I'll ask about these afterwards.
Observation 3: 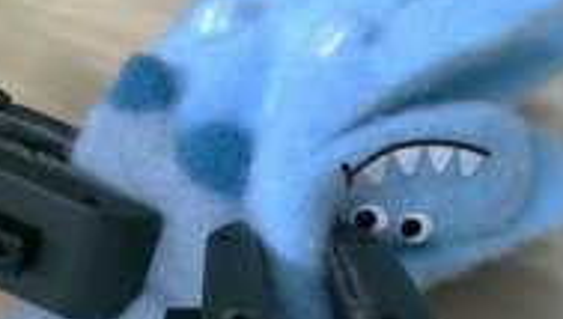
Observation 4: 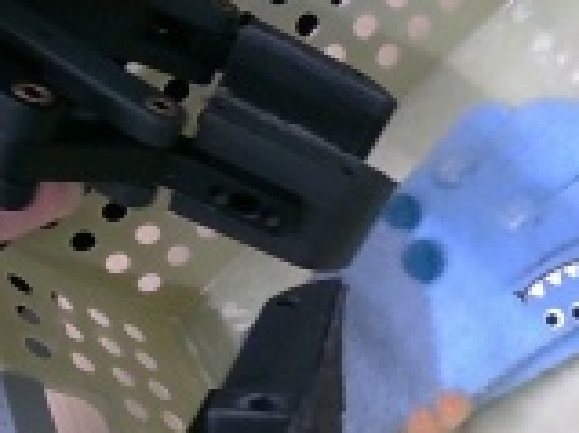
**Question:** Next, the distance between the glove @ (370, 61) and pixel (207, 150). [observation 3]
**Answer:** 28 millimeters

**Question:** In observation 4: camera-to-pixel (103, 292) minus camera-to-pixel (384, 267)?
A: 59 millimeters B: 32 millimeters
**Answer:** A: 59 millimeters

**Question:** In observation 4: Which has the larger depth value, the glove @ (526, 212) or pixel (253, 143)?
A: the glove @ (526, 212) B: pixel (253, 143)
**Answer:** A: the glove @ (526, 212)

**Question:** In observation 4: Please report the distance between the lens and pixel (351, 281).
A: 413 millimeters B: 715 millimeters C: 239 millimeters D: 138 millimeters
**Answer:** C: 239 millimeters

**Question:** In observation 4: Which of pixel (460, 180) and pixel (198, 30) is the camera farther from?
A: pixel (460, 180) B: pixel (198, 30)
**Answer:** A: pixel (460, 180)

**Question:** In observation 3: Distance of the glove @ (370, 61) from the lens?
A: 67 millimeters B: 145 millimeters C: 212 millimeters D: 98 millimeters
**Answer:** D: 98 millimeters

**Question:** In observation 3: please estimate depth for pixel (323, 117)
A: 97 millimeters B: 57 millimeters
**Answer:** A: 97 millimeters

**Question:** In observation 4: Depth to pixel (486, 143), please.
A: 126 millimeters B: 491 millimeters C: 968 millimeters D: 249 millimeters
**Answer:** D: 249 millimeters

